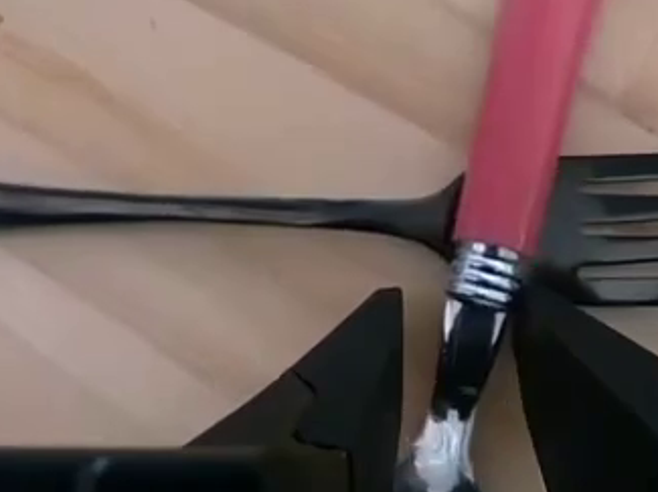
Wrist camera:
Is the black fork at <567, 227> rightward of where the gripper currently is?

yep

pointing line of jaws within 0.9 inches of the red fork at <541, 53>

nope

